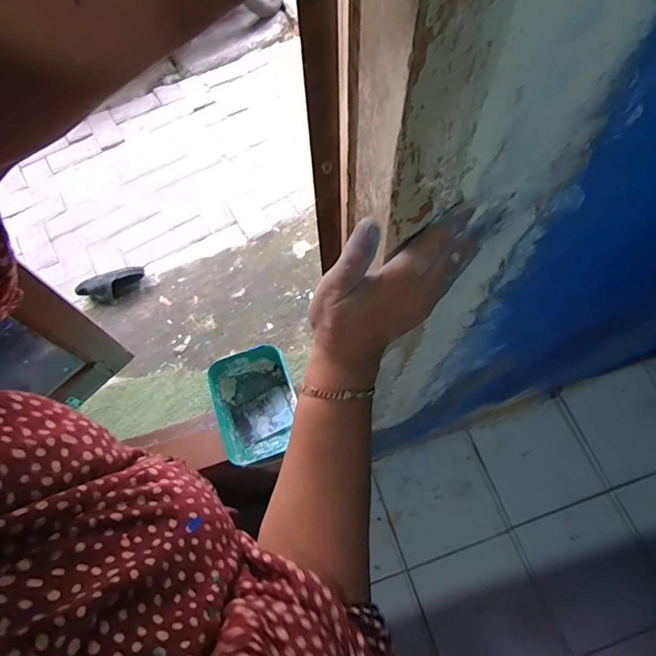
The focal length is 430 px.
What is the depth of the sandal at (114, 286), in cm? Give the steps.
Edges: (75, 292), (145, 273)
Actual size ~ 25.1 cm
Size in pixels = sqrt((145 - 75)**2 + (292 - 273)**2) = 73 px
Distance = focal length * actual size / size in pixels = 430 * 25.1 / 73 = 147.8 cm
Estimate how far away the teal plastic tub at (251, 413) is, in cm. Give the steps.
Edges: (239, 351), (269, 460)
Actual size ~ 20.5 cm
Size in pixels = sqrt((269 - 239)**2 + (460 - 351)**2) = 113 px
Distance = focal length * actual size / size in pixels = 430 * 20.5 / 113 = 78.0 cm
